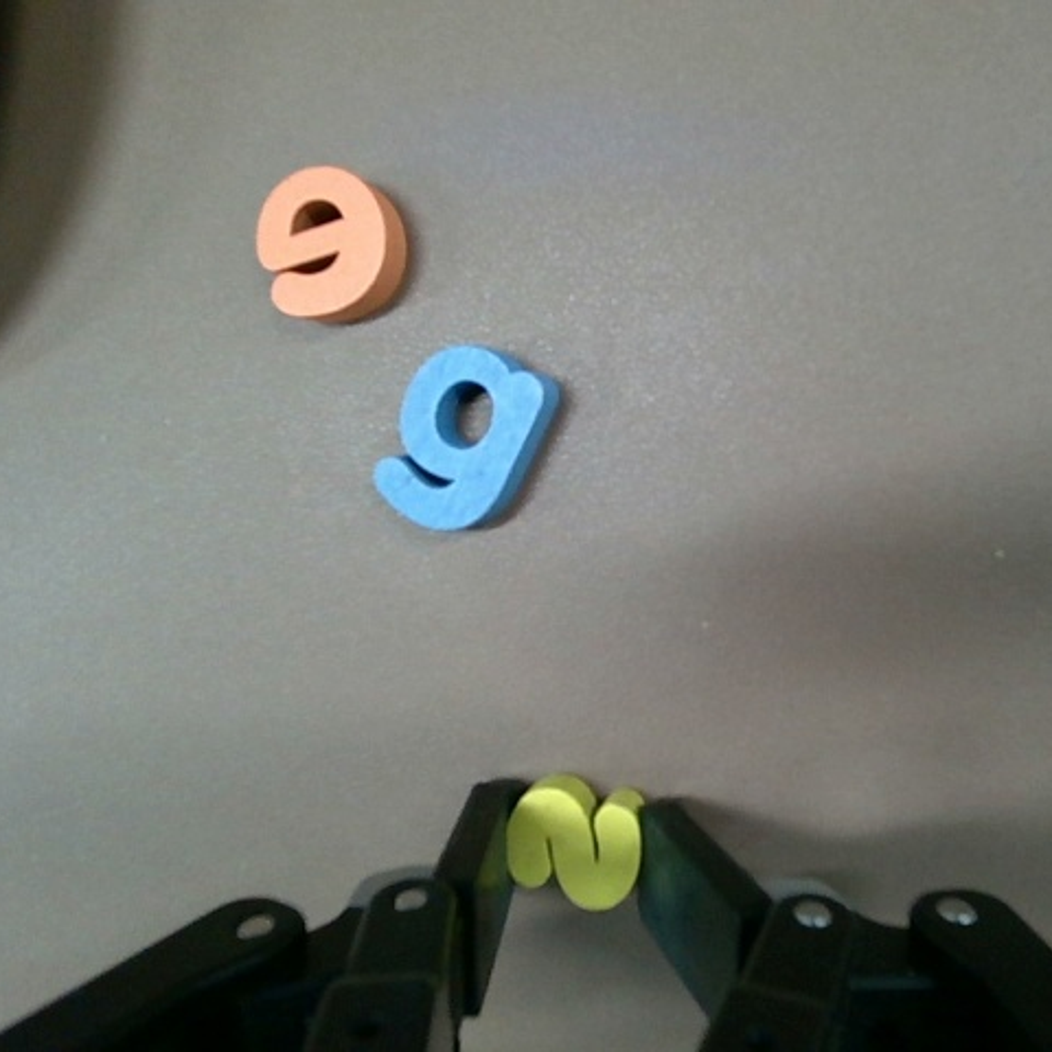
estimated width of the orange letter seen at (329, 235) = 3 centimeters.
